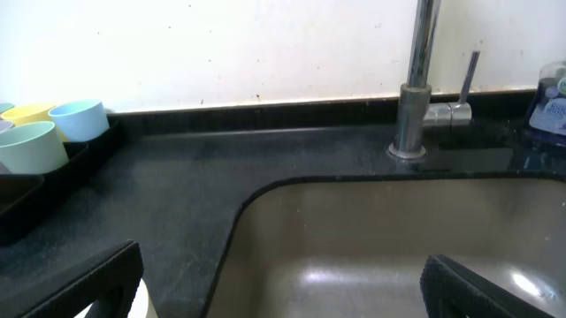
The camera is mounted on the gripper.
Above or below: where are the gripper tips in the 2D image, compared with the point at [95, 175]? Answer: The gripper tips appear below the point at [95, 175] in the 2D image.
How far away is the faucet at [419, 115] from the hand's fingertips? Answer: I'd put it at 0.321 m.
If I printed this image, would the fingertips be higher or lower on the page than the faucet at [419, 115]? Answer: The fingertips are lower in the image.
